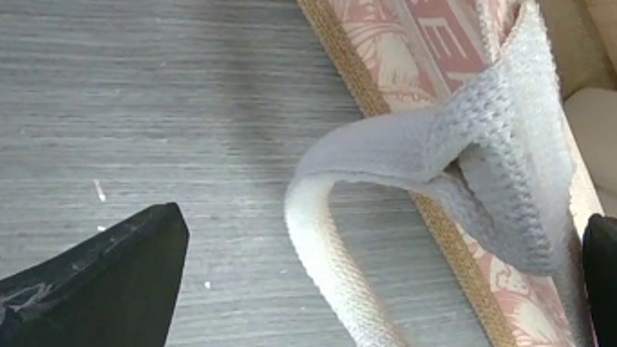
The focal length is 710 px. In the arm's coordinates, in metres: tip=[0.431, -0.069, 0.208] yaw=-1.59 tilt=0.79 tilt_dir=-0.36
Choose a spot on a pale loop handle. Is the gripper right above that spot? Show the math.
Pale loop handle: pixel (418, 156)
Going straight down, the gripper lands at: (253, 118)
Offset right in the picture: about -0.001 m
Offset up in the picture: about 0.018 m (measured parallel to the ground, though from here the point appears below the landing spot)
Picture right, in the arm's axes = (cos(yaw), sin(yaw)) = (cos(-1.59), sin(-1.59)) = (-0.019, -1.000)
Picture up, in the arm's axes = (-sin(yaw), cos(yaw)) = (1.000, -0.019)
Move = offset right * picture right + offset up * picture up = -0.001 * (-0.019, -1.000) + 0.018 * (1.000, -0.019) = (0.018, 0.001) m
Target = tip + move = (0.431, -0.069) + (0.018, 0.001) = (0.449, -0.068) m
Distance to move = sqrt(0.018^2 + 0.001^2) = 0.018 m
Lined up (within 0.02 m)? 0.018 < 0.02, so yes
